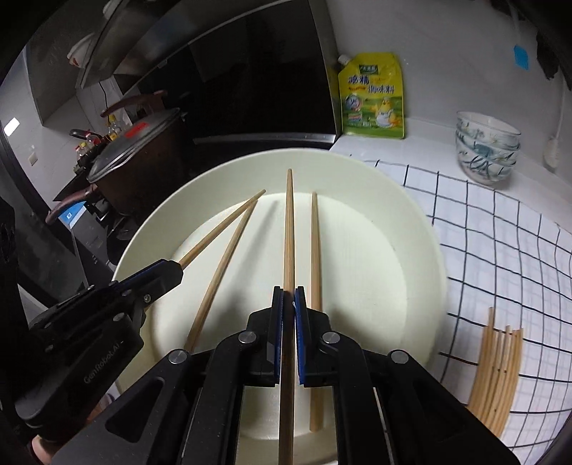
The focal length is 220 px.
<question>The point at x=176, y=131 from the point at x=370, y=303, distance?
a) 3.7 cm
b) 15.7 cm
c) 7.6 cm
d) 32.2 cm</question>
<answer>d</answer>
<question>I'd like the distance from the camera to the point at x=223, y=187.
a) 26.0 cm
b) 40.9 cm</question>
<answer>a</answer>
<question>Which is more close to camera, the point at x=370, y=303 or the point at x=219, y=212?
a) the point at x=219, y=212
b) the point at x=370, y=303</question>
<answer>b</answer>
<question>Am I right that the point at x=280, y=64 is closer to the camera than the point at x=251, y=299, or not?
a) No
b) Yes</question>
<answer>a</answer>
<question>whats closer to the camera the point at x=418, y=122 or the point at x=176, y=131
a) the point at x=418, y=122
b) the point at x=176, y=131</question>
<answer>b</answer>
